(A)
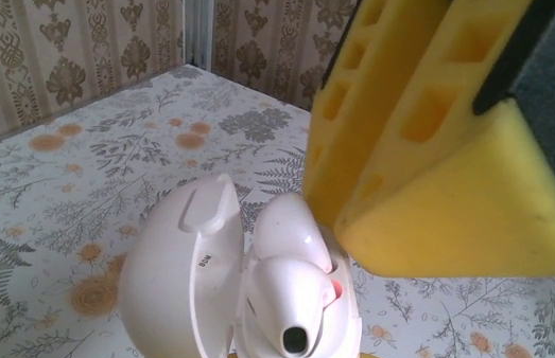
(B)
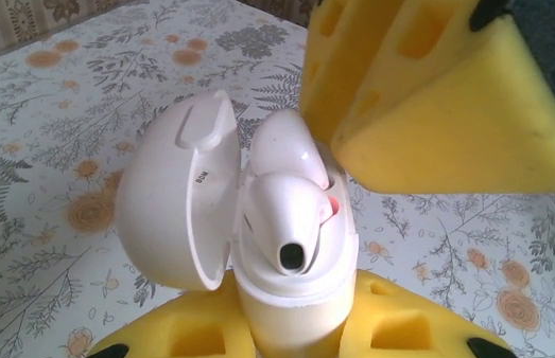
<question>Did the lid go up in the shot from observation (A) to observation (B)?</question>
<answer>yes</answer>
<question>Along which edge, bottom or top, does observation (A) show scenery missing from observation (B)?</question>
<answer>top</answer>
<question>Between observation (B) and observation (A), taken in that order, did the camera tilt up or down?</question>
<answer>up</answer>
